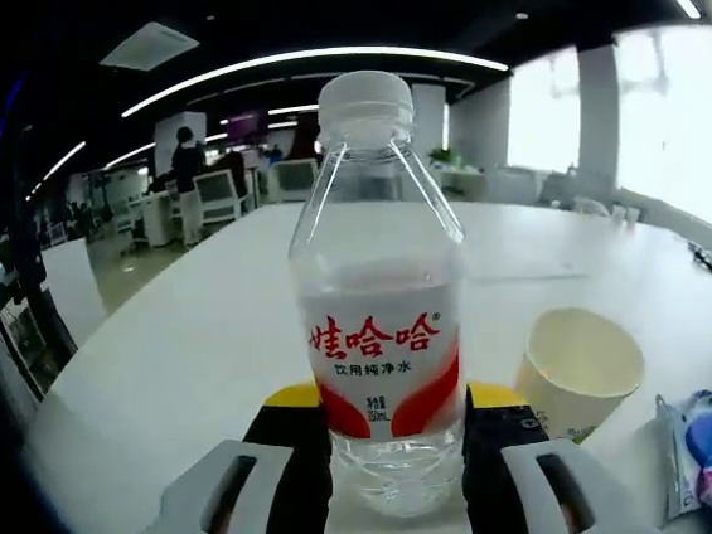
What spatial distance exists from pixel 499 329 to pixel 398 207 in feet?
0.719

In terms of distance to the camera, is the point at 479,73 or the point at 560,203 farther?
the point at 479,73

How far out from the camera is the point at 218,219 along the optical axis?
2510mm

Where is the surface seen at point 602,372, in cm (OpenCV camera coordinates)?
(13.2, 5.8, 9.0)

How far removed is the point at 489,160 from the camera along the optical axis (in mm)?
4439

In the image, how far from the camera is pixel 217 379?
0.185m

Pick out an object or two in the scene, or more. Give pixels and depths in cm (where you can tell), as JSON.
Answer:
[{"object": "clear water bottle", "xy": [379, 312]}, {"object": "white table", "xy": [184, 350], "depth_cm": 21.5}, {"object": "cream paper cup", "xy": [577, 368], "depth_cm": 10.6}]

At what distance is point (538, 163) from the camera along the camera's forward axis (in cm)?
298.5

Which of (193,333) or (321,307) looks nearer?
(321,307)

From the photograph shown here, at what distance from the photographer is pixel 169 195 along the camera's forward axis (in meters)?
2.912

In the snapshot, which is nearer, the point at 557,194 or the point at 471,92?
the point at 557,194

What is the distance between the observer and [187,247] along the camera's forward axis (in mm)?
3092

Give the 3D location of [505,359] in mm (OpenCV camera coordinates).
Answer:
(125, 79, 190)

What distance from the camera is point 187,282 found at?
0.354 m

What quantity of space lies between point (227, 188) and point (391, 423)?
2.761 metres

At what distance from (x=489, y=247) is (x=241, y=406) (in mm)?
447

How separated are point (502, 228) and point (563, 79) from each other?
3457 millimetres

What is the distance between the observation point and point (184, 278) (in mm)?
366
